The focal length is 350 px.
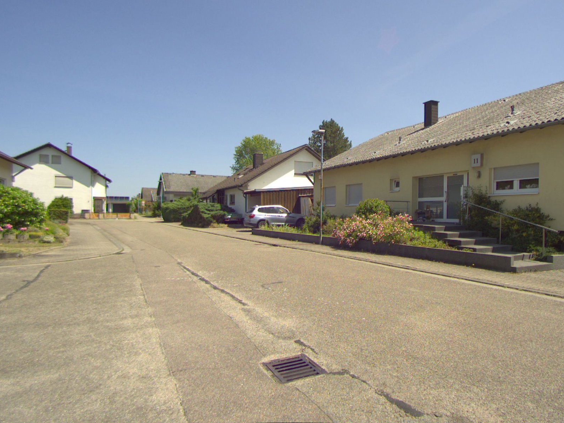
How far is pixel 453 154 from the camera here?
13.8 m

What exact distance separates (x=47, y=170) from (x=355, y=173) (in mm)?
43982

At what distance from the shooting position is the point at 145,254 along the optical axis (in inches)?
431

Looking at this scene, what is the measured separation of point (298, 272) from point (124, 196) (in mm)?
68618

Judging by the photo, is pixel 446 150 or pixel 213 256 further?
pixel 446 150

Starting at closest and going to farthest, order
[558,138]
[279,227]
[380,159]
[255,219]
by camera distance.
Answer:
[558,138], [380,159], [279,227], [255,219]

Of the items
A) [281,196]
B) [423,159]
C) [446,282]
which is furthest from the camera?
[281,196]

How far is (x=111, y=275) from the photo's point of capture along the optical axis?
779 cm

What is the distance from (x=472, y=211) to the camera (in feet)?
41.4

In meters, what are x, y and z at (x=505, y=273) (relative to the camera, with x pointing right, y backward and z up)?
(5.34, -8.10, -1.42)

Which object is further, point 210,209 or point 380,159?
point 210,209

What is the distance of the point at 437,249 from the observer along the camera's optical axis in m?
10.2

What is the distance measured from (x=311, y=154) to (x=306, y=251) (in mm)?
20678

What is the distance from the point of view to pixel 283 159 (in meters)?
30.6

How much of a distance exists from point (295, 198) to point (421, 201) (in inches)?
498

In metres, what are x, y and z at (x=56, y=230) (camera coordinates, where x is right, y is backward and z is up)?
(-9.54, -15.03, -0.77)

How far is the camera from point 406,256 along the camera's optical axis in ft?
35.4

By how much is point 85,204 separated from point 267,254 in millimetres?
45920

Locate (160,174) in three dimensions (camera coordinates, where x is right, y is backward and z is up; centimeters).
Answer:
(-1964, -5699, 573)

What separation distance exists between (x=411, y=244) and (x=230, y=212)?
1983 centimetres

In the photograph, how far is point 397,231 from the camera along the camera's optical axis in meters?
11.9

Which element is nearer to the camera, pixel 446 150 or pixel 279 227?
pixel 446 150

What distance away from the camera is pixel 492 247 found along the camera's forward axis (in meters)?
10.0
